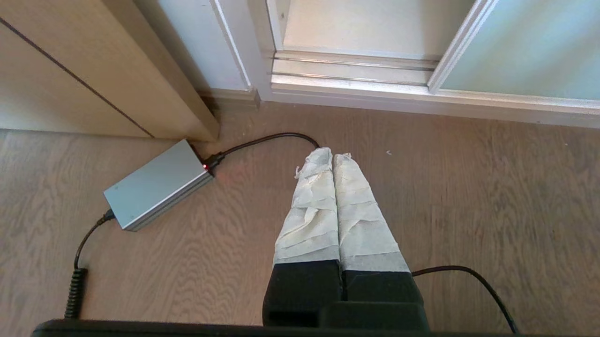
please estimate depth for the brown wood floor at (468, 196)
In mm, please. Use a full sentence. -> The brown wood floor at (468, 196) has a depth from the camera of 684 mm.
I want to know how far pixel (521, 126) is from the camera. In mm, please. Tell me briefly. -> Along the camera's viewing axis, pixel (521, 126) is 728 mm out.
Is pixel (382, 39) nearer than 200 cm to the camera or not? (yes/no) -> yes
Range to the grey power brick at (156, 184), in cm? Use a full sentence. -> The grey power brick at (156, 184) is at a depth of 66.6 cm.
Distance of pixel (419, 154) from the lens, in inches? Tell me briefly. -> Measured from the camera, pixel (419, 154) is 28.2 in away.
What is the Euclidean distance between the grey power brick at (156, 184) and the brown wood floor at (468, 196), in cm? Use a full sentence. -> distance from the grey power brick at (156, 184) to the brown wood floor at (468, 196) is roughly 68.6 cm
